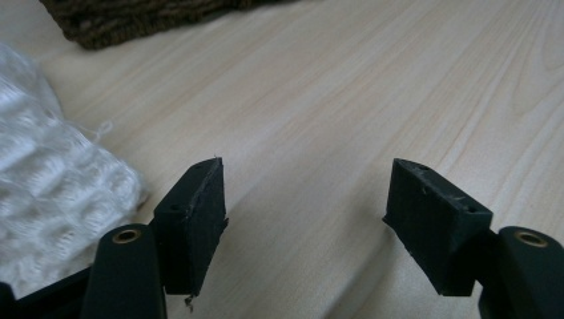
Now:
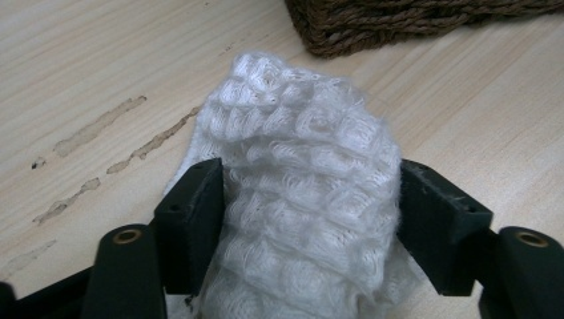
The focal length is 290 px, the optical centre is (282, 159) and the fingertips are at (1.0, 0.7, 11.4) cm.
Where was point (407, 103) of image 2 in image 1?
[167, 77]
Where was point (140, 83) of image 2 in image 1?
out of view
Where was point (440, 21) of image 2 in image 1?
[188, 3]
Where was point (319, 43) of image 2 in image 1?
[70, 32]
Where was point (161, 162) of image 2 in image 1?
out of view
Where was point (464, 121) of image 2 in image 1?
[220, 86]
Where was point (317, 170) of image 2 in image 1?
out of view
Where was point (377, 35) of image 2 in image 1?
[133, 21]
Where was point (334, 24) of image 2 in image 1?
[71, 10]
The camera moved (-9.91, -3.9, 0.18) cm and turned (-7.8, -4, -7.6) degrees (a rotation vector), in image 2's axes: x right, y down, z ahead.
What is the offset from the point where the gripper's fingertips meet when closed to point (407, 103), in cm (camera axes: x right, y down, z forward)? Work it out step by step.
Same point in image 1: (167, 77)
Lens distortion: small
With the camera's turn undone = (167, 77) rotated by (7.8, 4, 7.6) degrees = (199, 21)
Disparity in x = 199 − 407 = -208 px
Pixels from centre = 199 − 282 = -83 px
Depth = (focal length × move right − pixels from centre × move ahead) / disparity = (290 × (-9.91) − (-83) × 0.18) / (-208) = (-2873.9 − (-14.94)) / (-208) = -2858.96 / (-208) = 13.7 cm
Right of the camera = (x − centre x) × depth / focal length = (407 − 282) × 13.7 / 290 = 5.9 cm
Down from the camera = (y − centre y) × depth / focal length = (103 − 159) × 13.7 / 290 = -2.6 cm
Offset = (right, down, depth) − fingertips = (5.9, -2.6, 13.7) − (1.0, 0.7, 11.4) = (4.9, -3.3, 2.3) cm
If I closed now, would that point be between the fingertips? no
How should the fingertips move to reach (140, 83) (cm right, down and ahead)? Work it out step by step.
Same point in image 1: out of view, so can't triangulate
Depth ≈ 14.0 cm
Right of the camera = (x − centre x) × depth / focal length = (140 − 282) × 14.0 / 290 = -6.9 cm
Down from the camera = (y − centre y) × depth / focal length = (83 − 159) × 14.0 / 290 = -3.7 cm
Offset = (right, down, depth) − fingertips = (-6.9, -3.7, 14.0) − (1.0, 0.7, 11.4) = (-7.9, -4.4, 2.6) cm
If I closed now, would that point be between the fingertips? no
